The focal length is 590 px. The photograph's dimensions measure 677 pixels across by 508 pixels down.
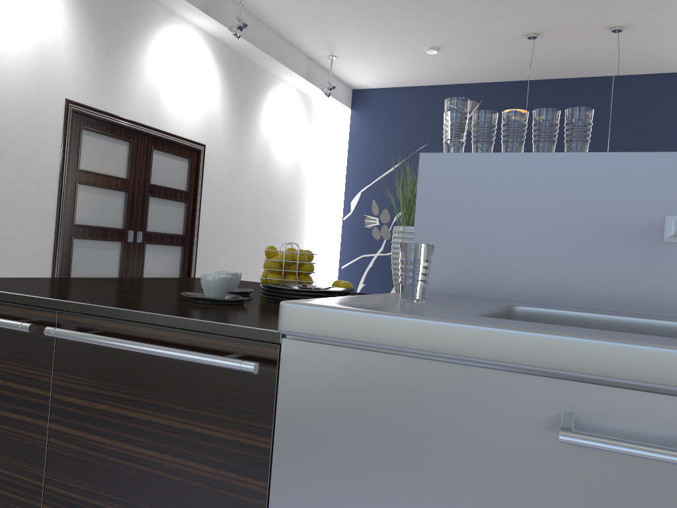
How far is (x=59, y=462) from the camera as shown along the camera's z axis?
1.22 m

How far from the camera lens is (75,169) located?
474cm

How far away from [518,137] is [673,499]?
1.02m

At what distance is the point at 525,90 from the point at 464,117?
21.9ft

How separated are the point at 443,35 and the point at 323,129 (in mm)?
2678

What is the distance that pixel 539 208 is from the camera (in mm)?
1513

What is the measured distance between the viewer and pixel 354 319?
0.93 metres

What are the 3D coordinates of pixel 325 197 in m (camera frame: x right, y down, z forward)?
(-0.20, -0.86, 8.88)

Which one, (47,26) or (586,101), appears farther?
(586,101)

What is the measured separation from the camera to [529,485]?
83 cm

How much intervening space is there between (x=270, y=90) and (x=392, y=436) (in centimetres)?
683

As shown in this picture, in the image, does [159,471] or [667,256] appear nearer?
[159,471]

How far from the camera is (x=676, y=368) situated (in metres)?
0.74

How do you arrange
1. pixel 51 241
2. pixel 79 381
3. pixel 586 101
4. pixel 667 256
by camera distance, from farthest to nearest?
pixel 586 101 > pixel 51 241 > pixel 667 256 > pixel 79 381

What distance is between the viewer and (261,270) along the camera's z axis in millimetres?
7372

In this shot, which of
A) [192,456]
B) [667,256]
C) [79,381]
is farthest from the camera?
[667,256]

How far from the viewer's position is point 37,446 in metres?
1.25

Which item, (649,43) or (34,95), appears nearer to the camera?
(34,95)

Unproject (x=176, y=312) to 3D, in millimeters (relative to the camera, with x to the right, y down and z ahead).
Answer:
(-324, 117, 1169)

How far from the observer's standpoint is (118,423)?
116 cm

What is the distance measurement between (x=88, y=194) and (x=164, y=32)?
5.81 feet

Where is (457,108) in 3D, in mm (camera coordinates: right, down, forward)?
(330, -403, 1629)

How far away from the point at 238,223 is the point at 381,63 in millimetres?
2784
